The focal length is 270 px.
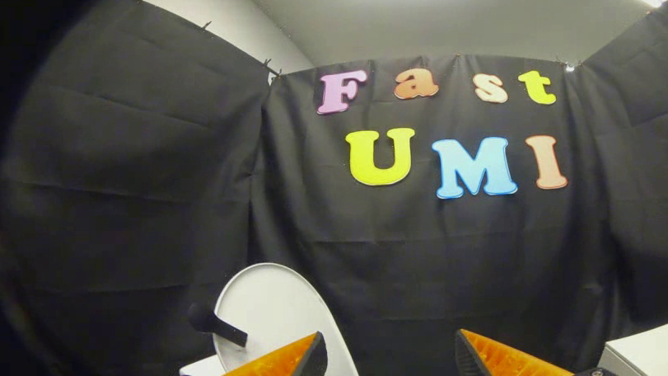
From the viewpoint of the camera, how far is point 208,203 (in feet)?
3.579

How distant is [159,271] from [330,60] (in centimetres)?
237.7

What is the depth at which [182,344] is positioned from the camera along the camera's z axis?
81.8 centimetres

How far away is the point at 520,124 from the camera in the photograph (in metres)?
1.022

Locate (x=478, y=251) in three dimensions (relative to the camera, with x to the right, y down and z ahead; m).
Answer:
(0.582, 0.285, 0.951)

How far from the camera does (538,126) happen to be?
0.993 m

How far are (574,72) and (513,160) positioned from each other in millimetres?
893

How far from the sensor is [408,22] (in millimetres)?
1738

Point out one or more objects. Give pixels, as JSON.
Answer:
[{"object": "short dark handle", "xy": [214, 324]}]

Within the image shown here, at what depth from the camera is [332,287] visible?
3.525 feet

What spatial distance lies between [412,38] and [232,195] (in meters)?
1.948

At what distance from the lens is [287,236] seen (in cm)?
118.9

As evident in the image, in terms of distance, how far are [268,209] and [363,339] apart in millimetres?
791

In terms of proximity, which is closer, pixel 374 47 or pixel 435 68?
pixel 435 68

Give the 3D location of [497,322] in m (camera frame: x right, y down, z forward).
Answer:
(0.671, 0.647, 0.851)

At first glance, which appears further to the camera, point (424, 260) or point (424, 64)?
point (424, 64)

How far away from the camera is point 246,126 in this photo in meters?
1.297
